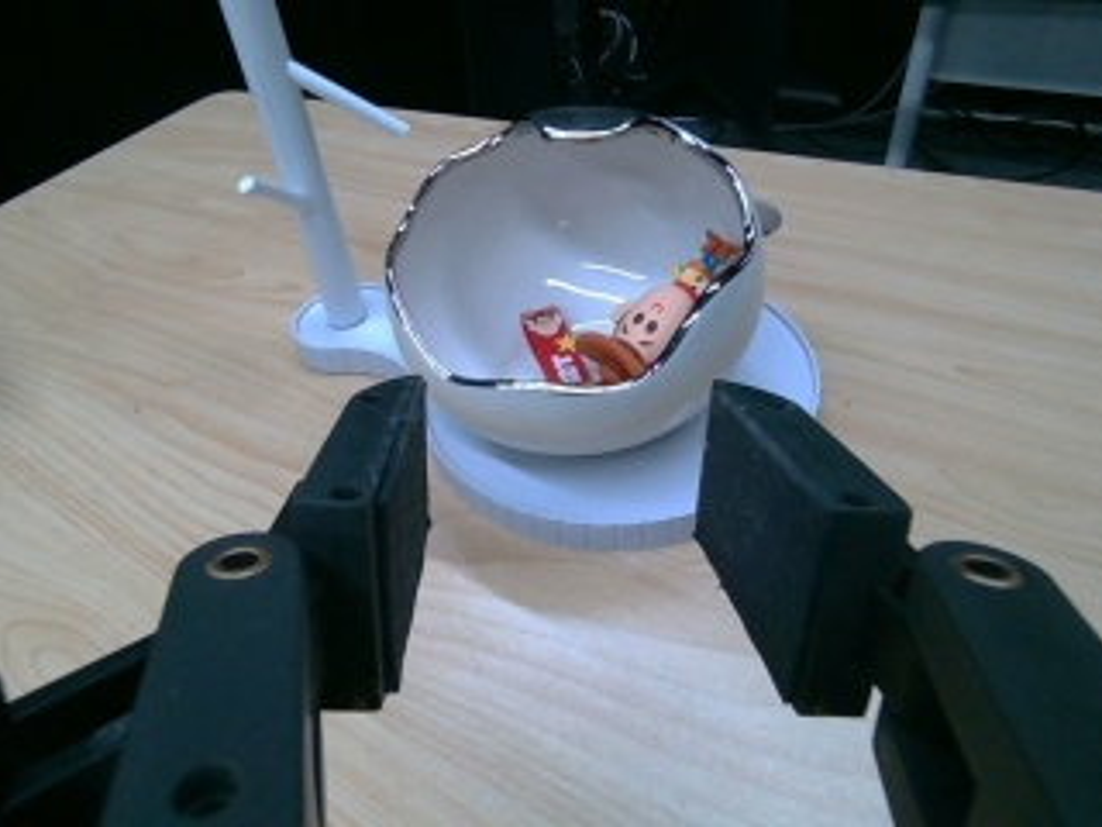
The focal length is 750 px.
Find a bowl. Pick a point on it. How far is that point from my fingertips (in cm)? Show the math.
Where the fingertips would meet: at (564, 456), depth ≈ 11.2 cm
Bowl: at (573, 260), depth ≈ 32.6 cm
Forward = object depth − fingertip depth = 32.6 − 11.2 = 21.4 cm
Right of the fingertips ≈ 2.1 cm
Down from the fingertips ≈ -7.3 cm
Total distance = √(forward² + right² + down²) = √(21.4² + 2.1² + (-7.3)²) = 22.7 cm
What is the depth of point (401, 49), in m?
1.480
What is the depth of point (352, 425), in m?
0.093
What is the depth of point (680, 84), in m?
1.918
